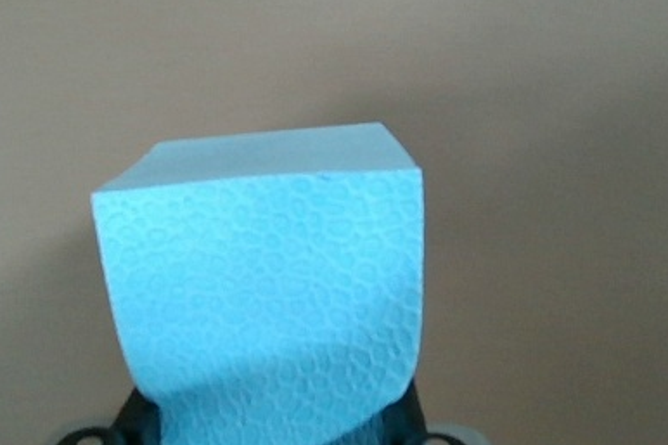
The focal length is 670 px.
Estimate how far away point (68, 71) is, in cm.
25.0
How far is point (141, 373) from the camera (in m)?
0.123
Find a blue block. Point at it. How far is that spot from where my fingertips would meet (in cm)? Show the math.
Where the fingertips would meet: pixel (280, 417), depth ≈ 16.4 cm
Blue block: pixel (265, 251), depth ≈ 11.6 cm
Forward = object depth - fingertip depth = 11.6 - 16.4 = -4.8 cm
Right of the fingertips ≈ 0.1 cm
Down from the fingertips ≈ -4.7 cm
Straight-line distance = sqrt(forward^2 + right^2 + down^2) = sqrt((-4.8)^2 + 0.1^2 + (-4.7)^2) = 6.7 cm
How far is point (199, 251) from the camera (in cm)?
11.6
